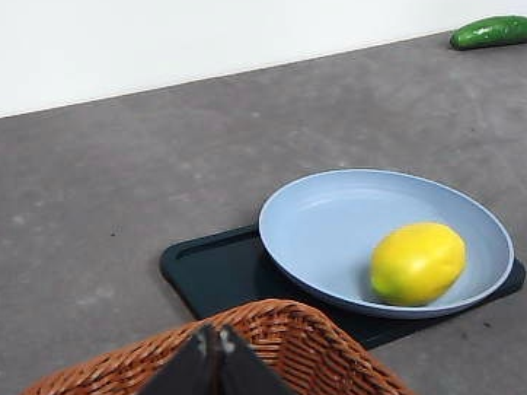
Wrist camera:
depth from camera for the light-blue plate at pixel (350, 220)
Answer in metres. Maybe 0.606 m.
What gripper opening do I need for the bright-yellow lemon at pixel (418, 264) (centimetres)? Probably around 6.9 cm.
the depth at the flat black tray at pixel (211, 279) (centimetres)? Roughly 53.1 cm.
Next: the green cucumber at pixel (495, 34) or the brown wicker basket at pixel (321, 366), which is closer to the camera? It looks like the brown wicker basket is nearer.
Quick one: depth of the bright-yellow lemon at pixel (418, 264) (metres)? The camera is 0.483 m from the bright-yellow lemon at pixel (418, 264).
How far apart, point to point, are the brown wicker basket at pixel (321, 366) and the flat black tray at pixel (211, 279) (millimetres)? Straight line: 156 mm.
